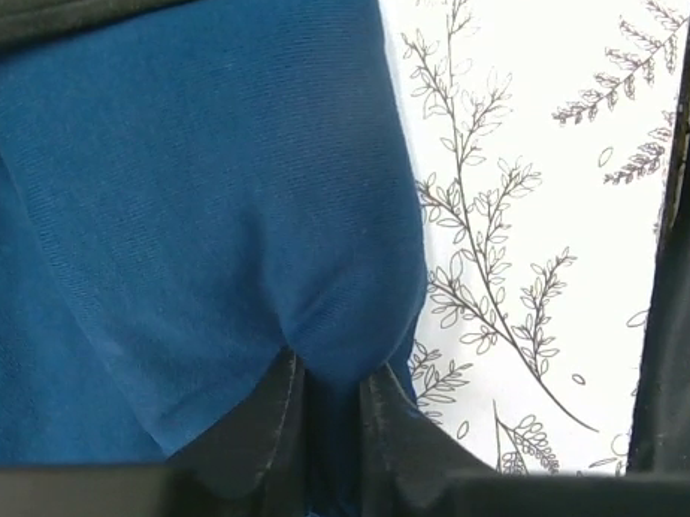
3D distance between pixel (241, 145) and pixel (312, 452): 69 mm
pixel (401, 11) camera depth: 138 mm
nearest to cam (pixel (441, 359)|pixel (342, 463)): pixel (342, 463)
range to pixel (312, 452): 127 mm
viewer distance to pixel (241, 145): 127 mm
